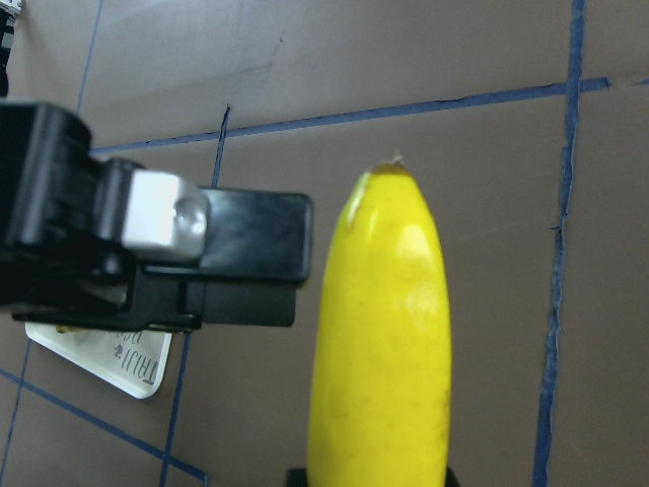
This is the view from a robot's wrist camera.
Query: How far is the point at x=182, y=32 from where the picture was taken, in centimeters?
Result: 69.1 centimeters
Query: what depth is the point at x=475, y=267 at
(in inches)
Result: 15.0 inches
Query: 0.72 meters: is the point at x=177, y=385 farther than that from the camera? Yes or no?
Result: no
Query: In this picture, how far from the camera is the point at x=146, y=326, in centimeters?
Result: 18.7 centimeters
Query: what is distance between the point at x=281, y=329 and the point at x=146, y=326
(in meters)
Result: 0.306 meters
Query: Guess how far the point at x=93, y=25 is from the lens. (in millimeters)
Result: 865 millimeters
